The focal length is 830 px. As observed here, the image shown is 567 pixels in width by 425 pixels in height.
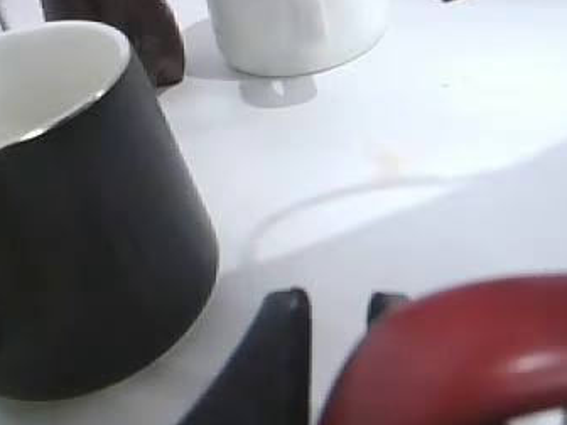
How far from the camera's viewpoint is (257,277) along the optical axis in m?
0.281

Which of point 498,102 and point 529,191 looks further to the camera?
point 498,102

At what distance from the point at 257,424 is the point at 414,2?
1.201 feet

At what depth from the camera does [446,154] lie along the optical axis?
31.1 cm

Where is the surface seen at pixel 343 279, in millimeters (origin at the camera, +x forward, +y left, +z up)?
(271, -19, -21)

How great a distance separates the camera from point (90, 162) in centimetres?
22.5

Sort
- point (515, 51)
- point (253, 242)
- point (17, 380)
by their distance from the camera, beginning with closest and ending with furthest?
1. point (17, 380)
2. point (253, 242)
3. point (515, 51)

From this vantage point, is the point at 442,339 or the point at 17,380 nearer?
the point at 442,339

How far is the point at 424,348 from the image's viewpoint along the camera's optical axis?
0.072 meters

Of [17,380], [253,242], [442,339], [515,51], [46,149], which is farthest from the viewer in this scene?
[515,51]

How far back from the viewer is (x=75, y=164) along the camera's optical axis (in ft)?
0.730

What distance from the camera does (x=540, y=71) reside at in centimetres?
34.1

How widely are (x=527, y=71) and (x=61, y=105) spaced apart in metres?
0.191

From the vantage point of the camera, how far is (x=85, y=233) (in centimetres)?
23.1

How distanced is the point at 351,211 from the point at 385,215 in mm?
13

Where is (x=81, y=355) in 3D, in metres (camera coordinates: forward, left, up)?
(0.249, 0.058, -0.041)

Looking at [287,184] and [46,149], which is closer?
[46,149]

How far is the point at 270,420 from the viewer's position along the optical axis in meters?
0.085

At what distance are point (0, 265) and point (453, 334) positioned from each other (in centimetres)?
18.1

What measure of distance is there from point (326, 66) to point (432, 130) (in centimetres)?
7.7

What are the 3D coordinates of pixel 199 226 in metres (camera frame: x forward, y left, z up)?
(0.271, 0.027, -0.004)

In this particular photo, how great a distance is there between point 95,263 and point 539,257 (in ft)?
0.438

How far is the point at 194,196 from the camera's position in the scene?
0.272 meters
